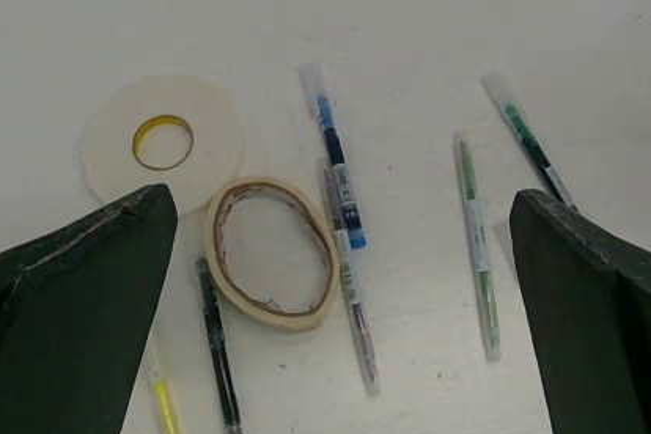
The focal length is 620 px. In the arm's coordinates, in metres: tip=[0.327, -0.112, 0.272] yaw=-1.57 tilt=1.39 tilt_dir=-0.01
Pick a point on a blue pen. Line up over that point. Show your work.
Blue pen: at (319, 101)
Where the gripper would land: (326, 362)
Error right in the image: about -0.011 m
Error up in the image: about 0.176 m
Image right, in the arm's axes = (cos(yaw), sin(yaw)) = (cos(-1.57), sin(-1.57)) = (0.001, -1.000)
Image up, in the arm's axes = (-sin(yaw), cos(yaw)) = (1.000, 0.001)
Move = error right * image right + error up * image up = -0.011 * (0.001, -1.000) + 0.176 * (1.000, 0.001) = (0.176, 0.011) m
New position = tip + move = (0.327, -0.112) + (0.176, 0.011) = (0.503, -0.101) m
Distance to move = sqrt(0.176^2 + 0.011^2) = 0.176 m
Already lined up (within 0.02 m)? 0.176 >= 0.02, so no
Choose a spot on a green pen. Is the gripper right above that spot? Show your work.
Green pen: at (466, 173)
Where the gripper would land: (326, 362)
Error right in the image: about 0.091 m
Error up in the image: about 0.123 m
Image right, in the arm's axes = (cos(yaw), sin(yaw)) = (cos(-1.57), sin(-1.57)) = (0.001, -1.000)
Image up, in the arm's axes = (-sin(yaw), cos(yaw)) = (1.000, 0.001)
Move = error right * image right + error up * image up = 0.091 * (0.001, -1.000) + 0.123 * (1.000, 0.001) = (0.123, -0.091) m
New position = tip + move = (0.327, -0.112) + (0.123, -0.091) = (0.450, -0.203) m
Distance to move = sqrt(0.123^2 + (-0.091)^2) = 0.153 m
Lined up (within 0.02 m)? 0.153 >= 0.02, so no
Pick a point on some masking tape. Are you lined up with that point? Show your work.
Masking tape: at (246, 187)
Where the gripper would land: (326, 362)
Error right in the image: about -0.057 m
Error up in the image: about 0.107 m
Image right, in the arm's axes = (cos(yaw), sin(yaw)) = (cos(-1.57), sin(-1.57)) = (0.001, -1.000)
Image up, in the arm's axes = (-sin(yaw), cos(yaw)) = (1.000, 0.001)
Move = error right * image right + error up * image up = -0.057 * (0.001, -1.000) + 0.107 * (1.000, 0.001) = (0.107, 0.057) m
New position = tip + move = (0.327, -0.112) + (0.107, 0.057) = (0.434, -0.055) m
Distance to move = sqrt(0.107^2 + 0.057^2) = 0.121 m
Lined up (within 0.02 m)? 0.121 >= 0.02, so no
